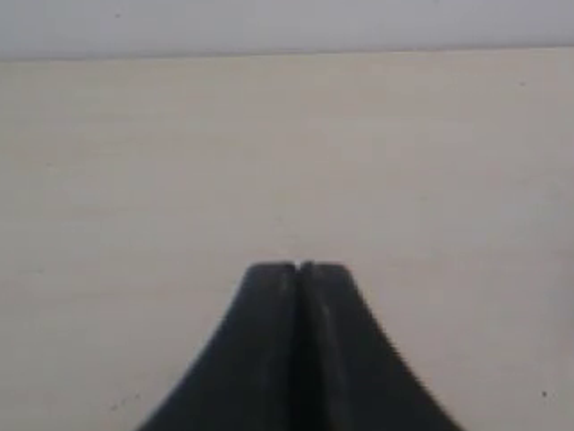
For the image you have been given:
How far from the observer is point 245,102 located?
2.119 feet

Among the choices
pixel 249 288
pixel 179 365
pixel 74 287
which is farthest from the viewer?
pixel 74 287

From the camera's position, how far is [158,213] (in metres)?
0.522

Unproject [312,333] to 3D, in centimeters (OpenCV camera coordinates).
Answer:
(0.3, 1.3, 9.8)

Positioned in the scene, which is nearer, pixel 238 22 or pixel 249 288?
pixel 249 288

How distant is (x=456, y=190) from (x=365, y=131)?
0.091m

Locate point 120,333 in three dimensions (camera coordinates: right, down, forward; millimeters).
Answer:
(-80, 56, 436)

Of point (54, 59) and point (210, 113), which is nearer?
point (210, 113)

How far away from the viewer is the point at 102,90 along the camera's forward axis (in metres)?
0.659

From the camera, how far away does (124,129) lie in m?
0.606

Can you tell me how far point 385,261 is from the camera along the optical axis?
0.486 metres

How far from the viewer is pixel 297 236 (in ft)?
1.652

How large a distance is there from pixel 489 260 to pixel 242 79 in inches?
10.69

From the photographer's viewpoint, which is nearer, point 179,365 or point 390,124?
point 179,365

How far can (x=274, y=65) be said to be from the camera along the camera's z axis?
702mm

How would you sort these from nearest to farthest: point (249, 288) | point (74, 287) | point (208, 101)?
1. point (249, 288)
2. point (74, 287)
3. point (208, 101)

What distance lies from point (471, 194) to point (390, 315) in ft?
0.426

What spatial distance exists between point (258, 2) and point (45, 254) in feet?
0.994

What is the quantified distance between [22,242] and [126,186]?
0.245ft

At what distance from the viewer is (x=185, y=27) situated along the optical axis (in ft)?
2.304

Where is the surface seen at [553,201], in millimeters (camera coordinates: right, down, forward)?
(162, -9, 539)

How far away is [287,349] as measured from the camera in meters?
0.095

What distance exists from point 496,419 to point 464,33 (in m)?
0.421
